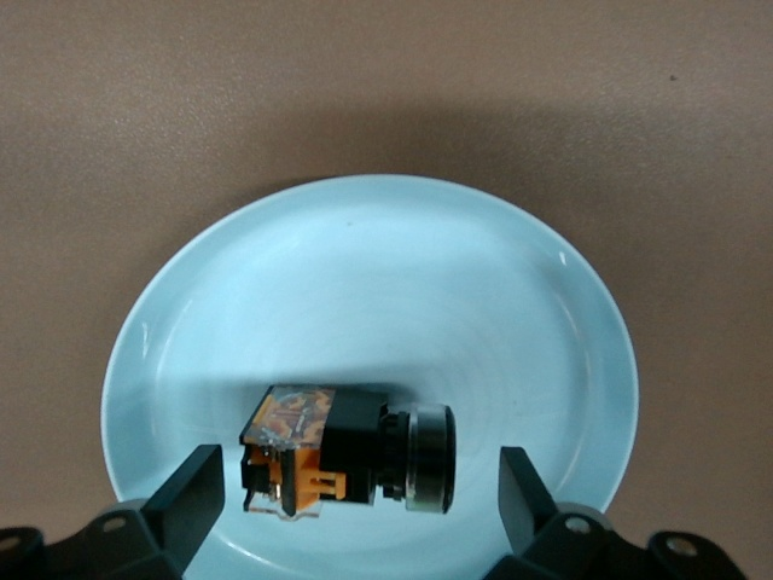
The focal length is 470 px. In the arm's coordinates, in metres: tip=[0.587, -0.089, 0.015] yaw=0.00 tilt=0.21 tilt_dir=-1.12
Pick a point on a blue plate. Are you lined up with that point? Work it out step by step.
Blue plate: at (362, 278)
Where the gripper would land: (361, 472)
Offset right in the picture ≈ 0.003 m
Offset up in the picture ≈ 0.066 m
Picture right, in the arm's axes = (cos(yaw), sin(yaw)) = (cos(0.00), sin(0.00)) = (1.000, 0.000)
Picture up, in the arm's axes = (-sin(yaw), cos(yaw)) = (0.000, 1.000)
Move = offset right × picture right + offset up × picture up = 0.003 × (1.000, 0.000) + 0.066 × (0.000, 1.000) = (0.003, 0.066) m
New position = tip + move = (0.587, -0.089) + (0.003, 0.066) = (0.590, -0.023) m
Distance to move = √(0.003² + 0.066²) = 0.066 m
Lined up (within 0.02 m)? 0.066 ≥ 0.02, so no
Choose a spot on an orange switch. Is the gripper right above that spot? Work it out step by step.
Orange switch: at (344, 450)
Where the gripper would land: (361, 472)
Offset right in the picture ≈ -0.005 m
Offset up in the picture ≈ 0.019 m
Picture right, in the arm's axes = (cos(yaw), sin(yaw)) = (cos(0.00), sin(0.00)) = (1.000, 0.000)
Picture up, in the arm's axes = (-sin(yaw), cos(yaw)) = (0.000, 1.000)
Move = offset right × picture right + offset up × picture up = -0.005 × (1.000, 0.000) + 0.019 × (0.000, 1.000) = (-0.005, 0.019) m
New position = tip + move = (0.587, -0.089) + (-0.005, 0.019) = (0.582, -0.070) m
Distance to move = √((-0.005)² + 0.019²) = 0.01965 m
Lined up (within 0.02 m)? 0.01965 < 0.02, so yes
